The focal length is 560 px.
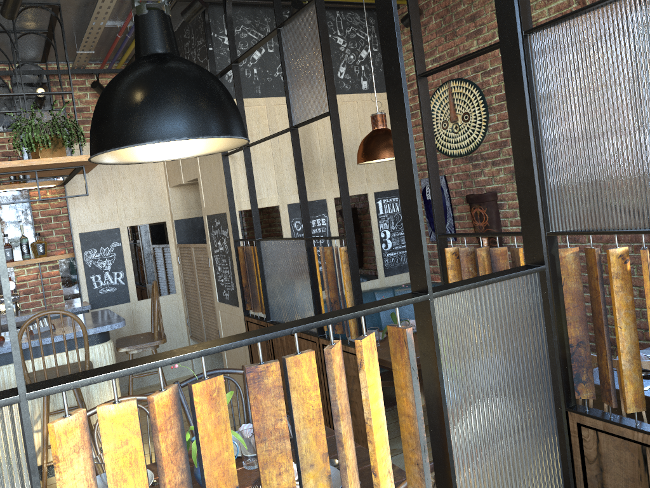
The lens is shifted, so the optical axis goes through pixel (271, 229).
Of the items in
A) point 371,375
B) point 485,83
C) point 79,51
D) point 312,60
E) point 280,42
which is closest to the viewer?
point 371,375

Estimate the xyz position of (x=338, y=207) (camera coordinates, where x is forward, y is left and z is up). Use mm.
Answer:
(4815, -569, 190)

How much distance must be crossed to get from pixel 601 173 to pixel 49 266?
487 centimetres

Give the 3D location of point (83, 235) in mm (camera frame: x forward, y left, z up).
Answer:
(5511, 1856, -58)

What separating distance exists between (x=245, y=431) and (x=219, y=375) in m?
1.23

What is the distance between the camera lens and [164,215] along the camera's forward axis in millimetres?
5864

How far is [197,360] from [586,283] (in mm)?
3754

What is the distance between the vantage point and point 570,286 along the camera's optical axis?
1820mm

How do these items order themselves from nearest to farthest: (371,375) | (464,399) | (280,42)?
(371,375), (464,399), (280,42)

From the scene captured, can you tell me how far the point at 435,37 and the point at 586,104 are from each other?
3151 mm

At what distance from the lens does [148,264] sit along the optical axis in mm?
5783

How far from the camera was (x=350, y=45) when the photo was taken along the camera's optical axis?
16.2 feet

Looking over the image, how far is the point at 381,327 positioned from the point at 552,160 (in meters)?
3.03

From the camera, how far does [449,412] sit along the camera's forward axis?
1.12 metres

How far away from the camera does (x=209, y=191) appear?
4748 millimetres

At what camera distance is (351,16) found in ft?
16.2

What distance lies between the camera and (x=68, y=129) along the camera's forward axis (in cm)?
376

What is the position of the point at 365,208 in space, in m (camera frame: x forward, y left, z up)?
(4.94, -0.83, 0.19)

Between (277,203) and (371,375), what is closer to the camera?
(371,375)

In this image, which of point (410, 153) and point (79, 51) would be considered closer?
point (410, 153)

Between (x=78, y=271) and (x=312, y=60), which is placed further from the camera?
(x=78, y=271)

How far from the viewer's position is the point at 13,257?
16.8 feet

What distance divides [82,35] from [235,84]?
1.74m
